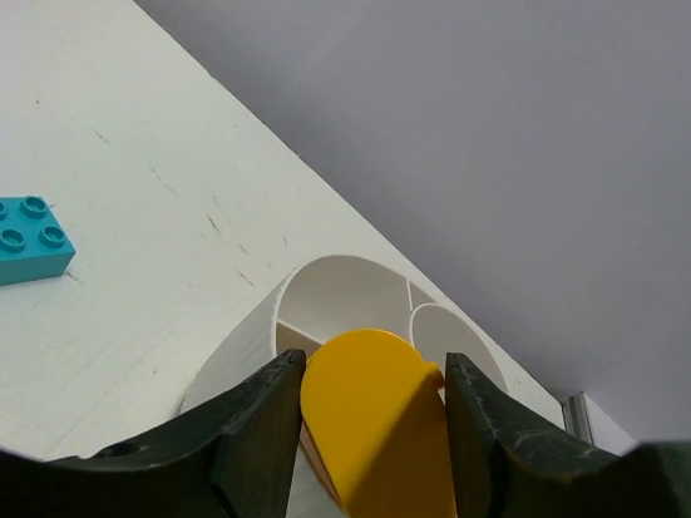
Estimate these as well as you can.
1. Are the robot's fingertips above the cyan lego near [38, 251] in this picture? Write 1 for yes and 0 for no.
0
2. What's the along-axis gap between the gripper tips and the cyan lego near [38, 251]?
65 mm
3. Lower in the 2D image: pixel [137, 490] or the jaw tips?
pixel [137, 490]
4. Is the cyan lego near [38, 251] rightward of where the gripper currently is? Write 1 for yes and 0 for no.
0
